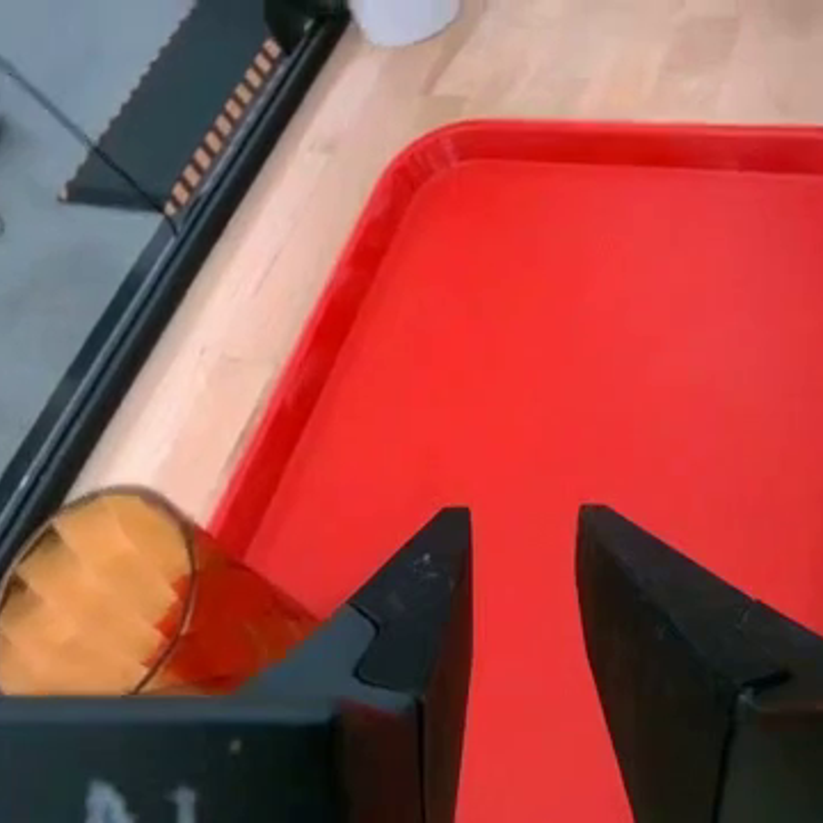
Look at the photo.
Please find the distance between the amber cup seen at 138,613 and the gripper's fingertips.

approximately 0.269 meters

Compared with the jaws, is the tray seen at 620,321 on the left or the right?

right

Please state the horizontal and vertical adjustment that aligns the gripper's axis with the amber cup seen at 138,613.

left by 0.150 meters / down by 0.135 meters

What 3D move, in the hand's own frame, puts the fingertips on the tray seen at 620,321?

right by 0.087 meters / down by 0.042 meters / forward by 0.344 meters

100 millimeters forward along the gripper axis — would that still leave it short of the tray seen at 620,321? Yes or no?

yes

